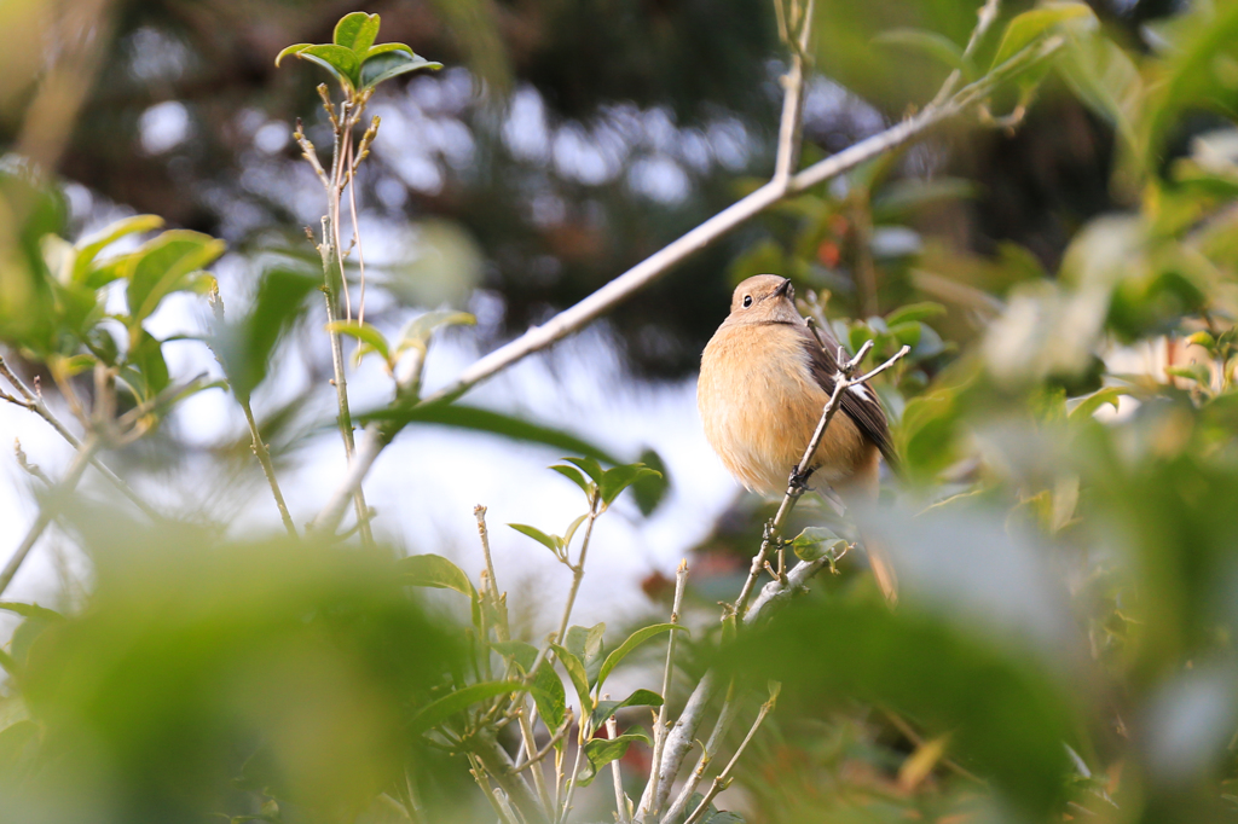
Comparing how far the twig with leaf cluster located at (342, 174) and the thin bare twig located at (666, 677) are from the camera, the farther is the twig with leaf cluster.
The direct distance between the twig with leaf cluster located at (342, 174) and the thin bare twig located at (666, 677) works out to 24.1 cm.
Along the camera's viewing axis, the spot at (346, 686) is 20.6 cm out.
The camera is separated from the spot at (1230, 517) by 21.9 cm.
The spot at (848, 630) sits 19.5 cm from the camera.
From the lens, the spot at (210, 578) is about 19.6 cm away.
